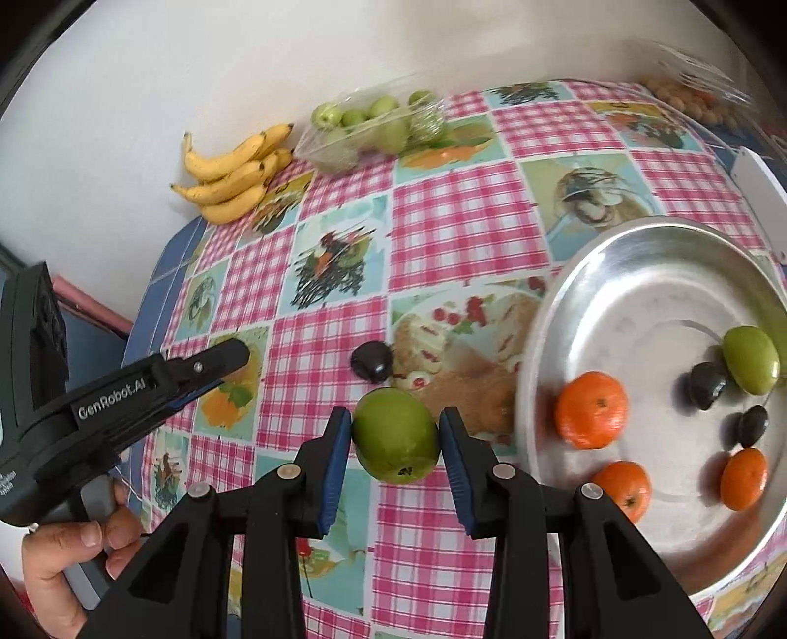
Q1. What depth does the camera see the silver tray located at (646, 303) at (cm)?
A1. Approx. 14.5 centimeters.

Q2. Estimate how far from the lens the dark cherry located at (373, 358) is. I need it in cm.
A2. Approx. 19.5 centimeters.

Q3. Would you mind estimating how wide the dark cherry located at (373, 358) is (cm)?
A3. Approx. 2.9 centimeters.

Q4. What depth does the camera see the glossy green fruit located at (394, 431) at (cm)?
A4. Approx. 11.1 centimeters.

